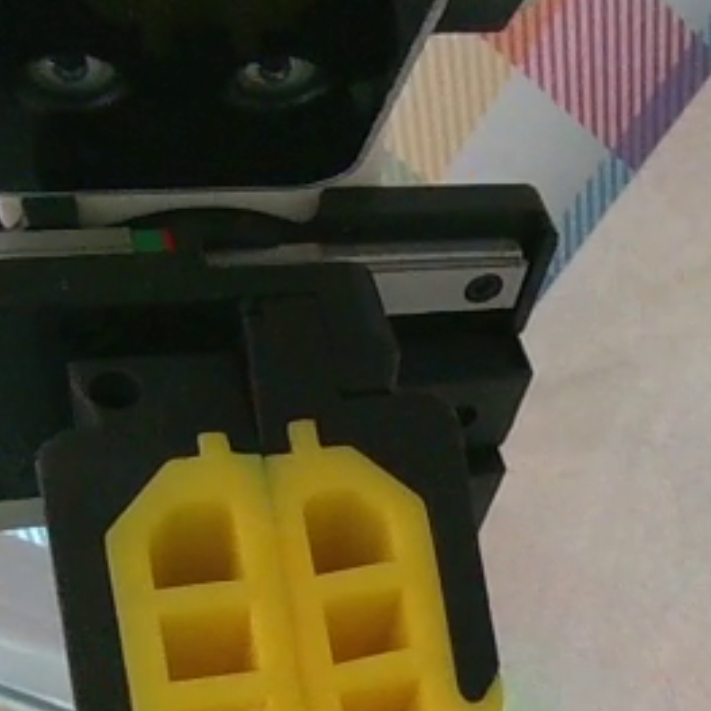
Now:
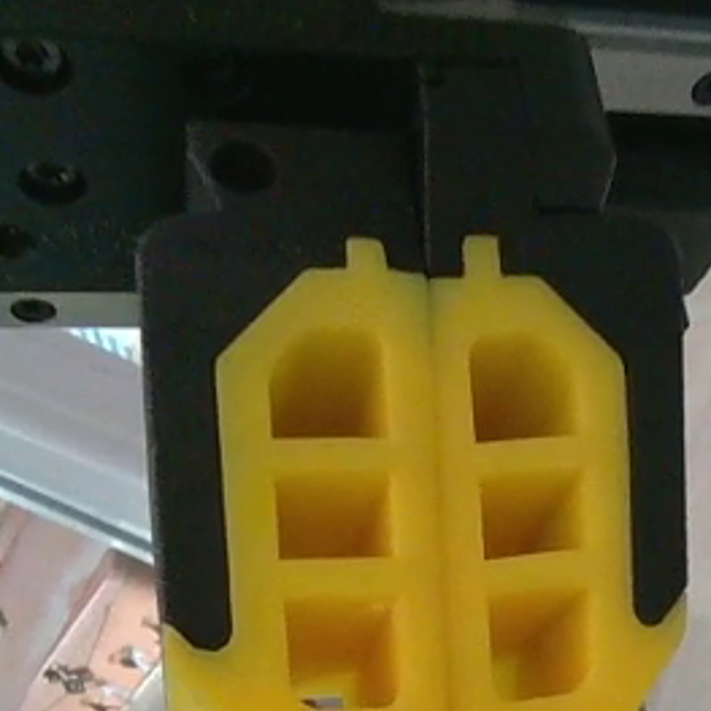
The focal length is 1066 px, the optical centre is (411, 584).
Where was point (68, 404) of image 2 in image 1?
out of view
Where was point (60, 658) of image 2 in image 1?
out of view
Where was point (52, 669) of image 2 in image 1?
out of view
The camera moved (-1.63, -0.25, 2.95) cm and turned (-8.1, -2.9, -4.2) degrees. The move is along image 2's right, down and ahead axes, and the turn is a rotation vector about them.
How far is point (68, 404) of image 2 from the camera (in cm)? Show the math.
Match in image 1: out of view, so can't triangulate
Estimated depth ≈ 39.3 cm
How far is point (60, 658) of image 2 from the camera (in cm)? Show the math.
Match in image 1: out of view, so can't triangulate
Estimated depth ≈ 88.3 cm
